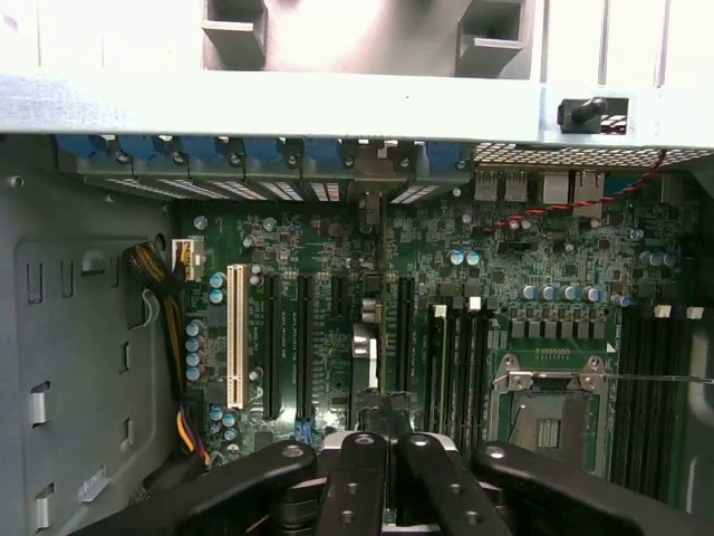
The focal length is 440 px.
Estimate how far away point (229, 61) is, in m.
0.277
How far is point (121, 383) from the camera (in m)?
0.210
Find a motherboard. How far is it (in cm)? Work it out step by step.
Position in the image: (470, 307)
Opposite edges: (186, 312), (622, 326)
Apparent span = √((622 − 186)² + (326 − 312)²) = 436 px
Real span ≈ 27.6 cm
Depth = focal length × real span ÷ apparent span = 440 × 27.6 ÷ 436 = 27.9 cm
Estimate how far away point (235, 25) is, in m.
0.244
